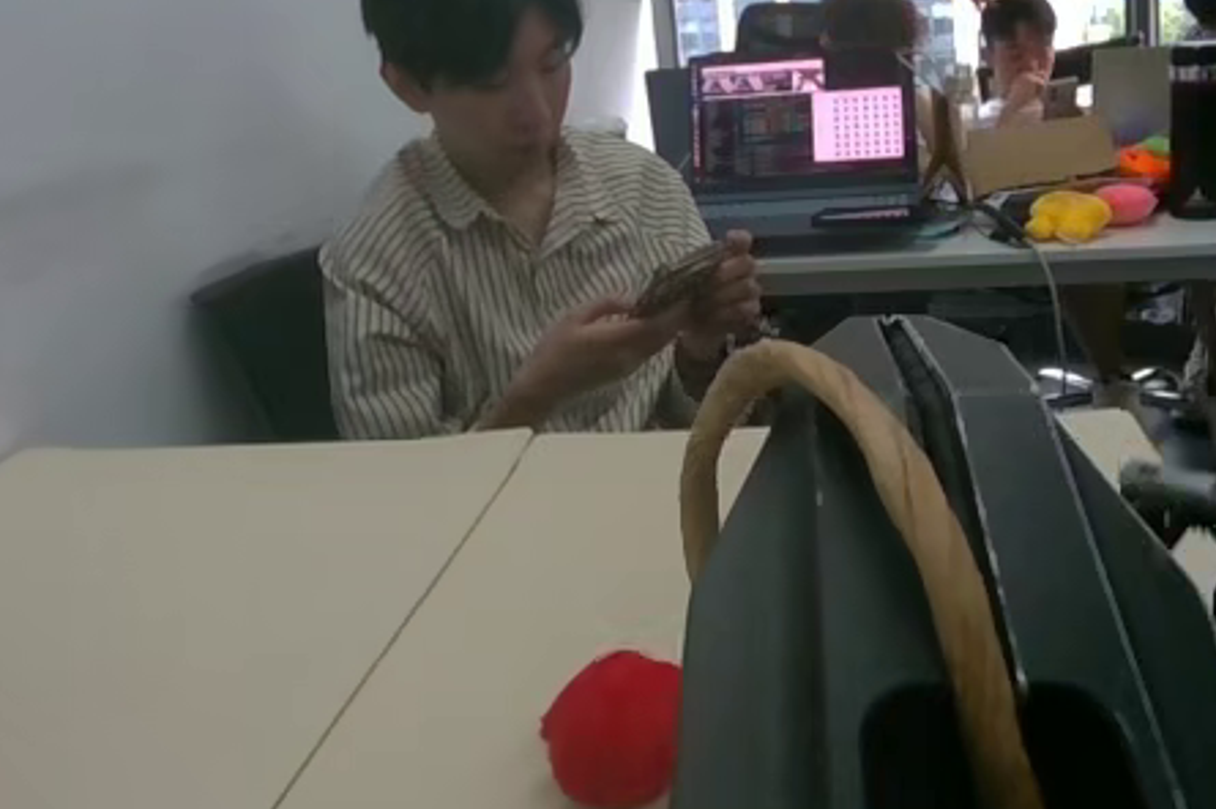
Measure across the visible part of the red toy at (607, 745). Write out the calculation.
True size ≈ 5.8 cm
Edges: (602, 807), (615, 654)
Size in the image = √((615 - 602)² + (807 - 654)²) = 154 px
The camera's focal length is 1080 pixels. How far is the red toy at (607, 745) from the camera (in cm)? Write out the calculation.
Distance from the camera = focal length × true size / size in the image = 1080 × 5.8 / 154 = 40.7 cm
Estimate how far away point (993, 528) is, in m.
0.065
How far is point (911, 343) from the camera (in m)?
0.089
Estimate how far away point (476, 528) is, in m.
0.653
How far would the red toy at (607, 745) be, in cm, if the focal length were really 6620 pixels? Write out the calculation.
Distance from the camera = focal length × true size / size in the image = 6620 × 5.8 / 154 = 249.3 cm
